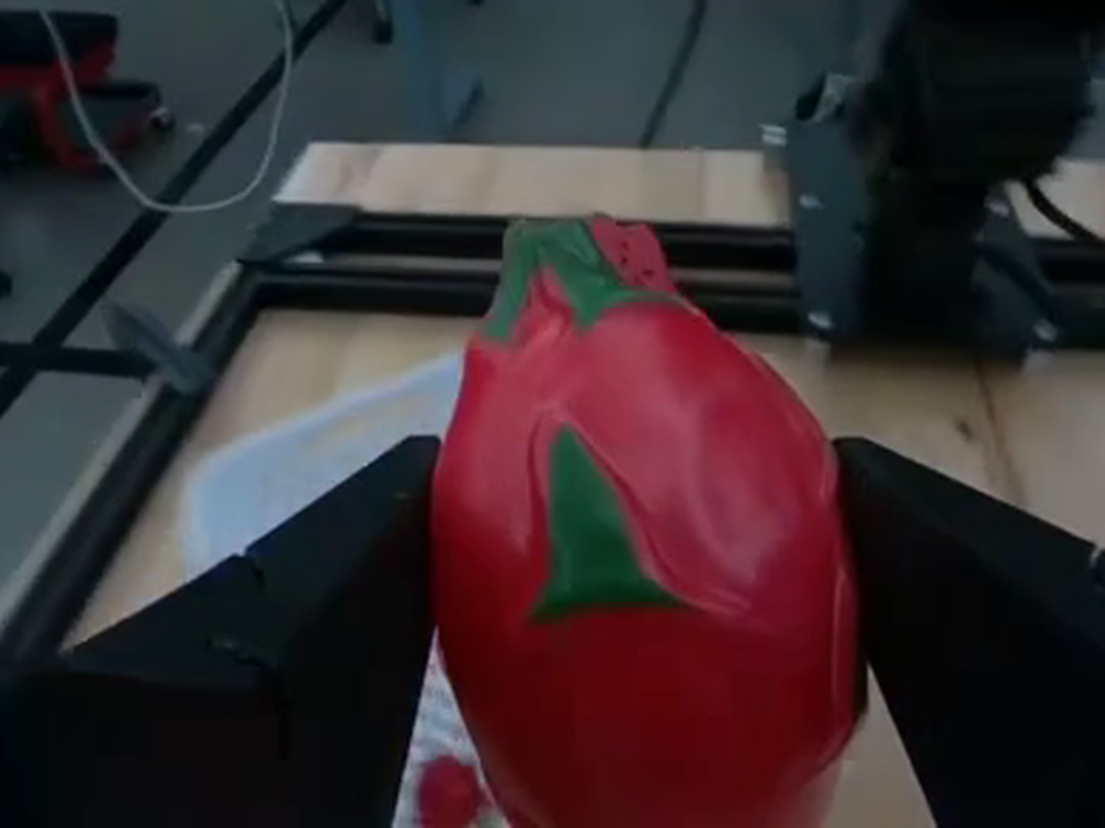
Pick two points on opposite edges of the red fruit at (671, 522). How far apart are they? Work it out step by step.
Real size ≈ 4.1 cm
Edge pixels: (433, 522), (843, 522)
Size in the image = 843 − 433 = 410 px
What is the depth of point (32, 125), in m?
2.282
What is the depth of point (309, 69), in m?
2.706
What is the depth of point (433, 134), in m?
2.311
